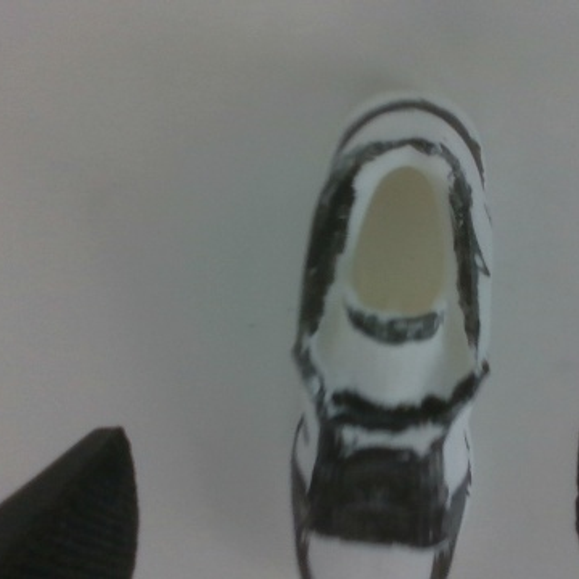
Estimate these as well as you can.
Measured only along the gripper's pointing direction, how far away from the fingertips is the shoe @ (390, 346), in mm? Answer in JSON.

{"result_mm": 61}

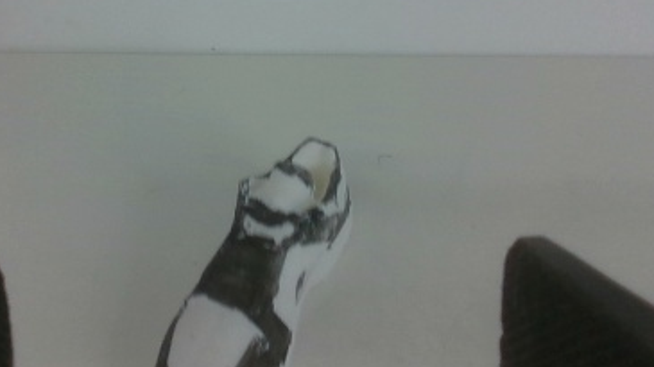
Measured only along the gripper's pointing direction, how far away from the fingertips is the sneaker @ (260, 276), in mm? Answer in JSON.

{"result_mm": 217}

